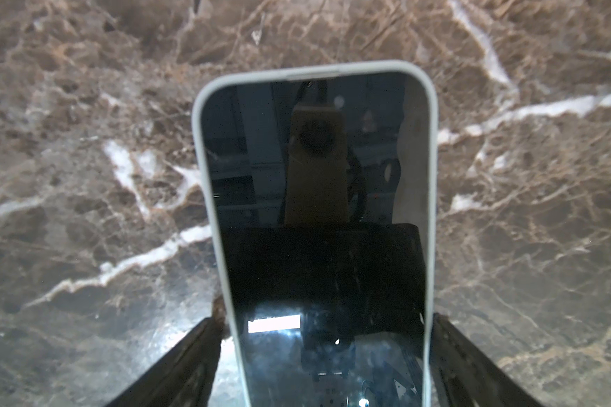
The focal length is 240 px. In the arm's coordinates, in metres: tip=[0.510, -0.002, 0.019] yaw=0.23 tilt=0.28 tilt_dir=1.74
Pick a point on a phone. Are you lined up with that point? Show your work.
Phone: at (316, 205)
Spot straight below the gripper: (322, 329)
Error right in the picture ≈ -0.002 m
Error up in the picture ≈ 0.049 m
Picture right, in the arm's axes = (cos(yaw), sin(yaw)) = (cos(0.23), sin(0.23)) = (0.974, 0.228)
Picture up, in the arm's axes = (-sin(yaw), cos(yaw)) = (-0.228, 0.974)
Move = error right · picture right + error up · picture up = -0.002 · (0.974, 0.228) + 0.049 · (-0.228, 0.974) = (-0.013, 0.047) m
Goal = tip + move = (0.510, -0.002) + (-0.013, 0.047) = (0.497, 0.045) m
Length of the move = √((-0.013)² + 0.047²) = 0.049 m
Lined up (within 0.02 m)? 0.049 ≥ 0.02, so no
